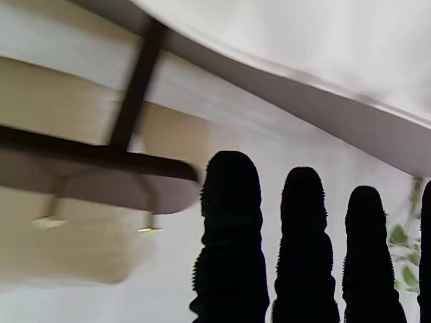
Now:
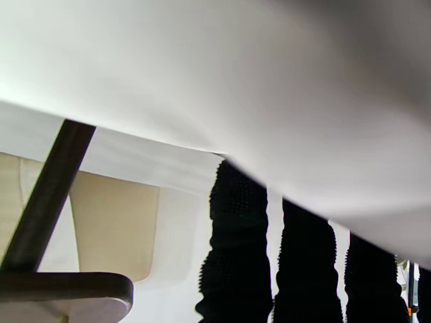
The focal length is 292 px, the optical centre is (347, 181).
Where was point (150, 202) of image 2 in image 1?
[202, 133]
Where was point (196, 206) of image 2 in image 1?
[240, 141]
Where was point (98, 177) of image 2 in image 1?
[163, 108]
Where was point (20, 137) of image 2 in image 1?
[96, 65]
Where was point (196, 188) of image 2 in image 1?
[235, 124]
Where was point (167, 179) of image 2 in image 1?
[215, 114]
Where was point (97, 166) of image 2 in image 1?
[162, 98]
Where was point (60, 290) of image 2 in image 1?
[150, 167]
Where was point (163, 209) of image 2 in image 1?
[213, 141]
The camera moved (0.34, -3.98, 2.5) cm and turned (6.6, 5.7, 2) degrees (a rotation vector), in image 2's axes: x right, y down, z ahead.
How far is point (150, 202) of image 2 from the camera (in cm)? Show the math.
Match in image 1: (202, 133)
Lens distortion: small
With the camera's turn undone = (202, 133) rotated by (-6.6, -5.7, -2) degrees = (165, 171)
Shift in y = 171 - 202 = -31 px
Pixels from centre = 171 - 181 = -10 px
Depth = (focal length × move down - pixels from centre × move ahead) / shift = (292 × (-3.98) - (-10) × 2.5) / (-31) = (-1162.16 - (-25)) / (-31) = -1137.16 / (-31) = 36.7 cm
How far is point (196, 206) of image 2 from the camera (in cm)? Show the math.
Match in image 1: (240, 141)
Lens distortion: small
With the camera's turn undone = (240, 141) rotated by (-6.6, -5.7, -2) degrees = (206, 178)
Shift in y = 178 - 206 = -28 px
Pixels from centre = 178 - 181 = -3 px
Depth = (focal length × move down - pixels from centre × move ahead) / shift = (292 × (-3.98) - (-3) × 2.5) / (-28) = (-1162.16 - (-7.5)) / (-28) = -1154.66 / (-28) = 41.2 cm
